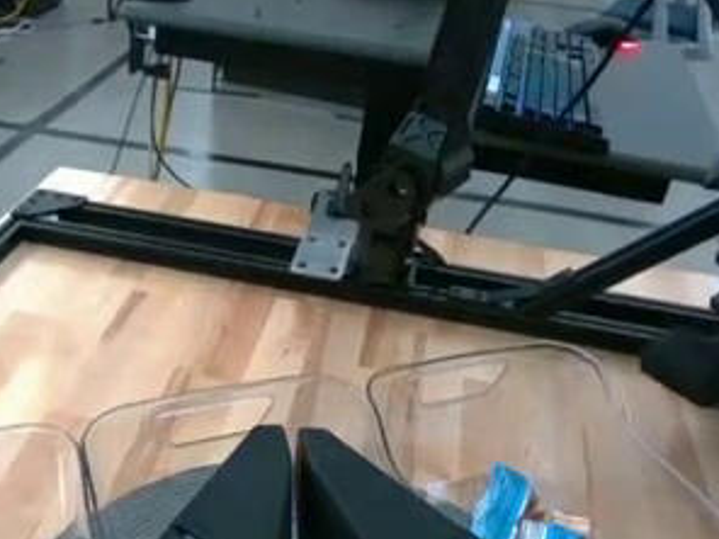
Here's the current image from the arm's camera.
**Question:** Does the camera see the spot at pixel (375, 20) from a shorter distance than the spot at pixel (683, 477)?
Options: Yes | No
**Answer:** No

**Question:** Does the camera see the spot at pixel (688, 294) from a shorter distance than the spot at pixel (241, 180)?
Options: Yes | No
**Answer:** Yes

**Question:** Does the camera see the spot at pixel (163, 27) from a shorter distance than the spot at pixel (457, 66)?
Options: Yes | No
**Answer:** No

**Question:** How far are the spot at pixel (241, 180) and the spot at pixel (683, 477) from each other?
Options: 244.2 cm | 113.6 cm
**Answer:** 244.2 cm

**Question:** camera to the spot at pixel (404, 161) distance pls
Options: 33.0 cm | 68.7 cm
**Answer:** 68.7 cm

